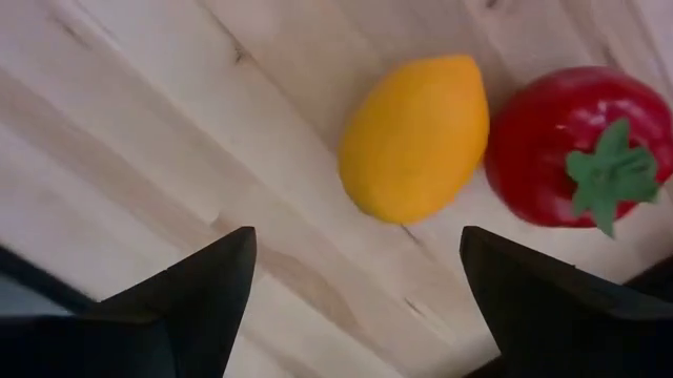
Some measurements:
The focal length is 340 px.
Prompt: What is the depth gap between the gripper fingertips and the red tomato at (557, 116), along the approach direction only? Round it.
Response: 4 cm.

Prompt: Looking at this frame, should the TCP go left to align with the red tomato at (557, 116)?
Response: Nope.

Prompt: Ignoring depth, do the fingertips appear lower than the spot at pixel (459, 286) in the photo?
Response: Nope.

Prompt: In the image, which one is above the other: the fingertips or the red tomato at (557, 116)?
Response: The red tomato at (557, 116).

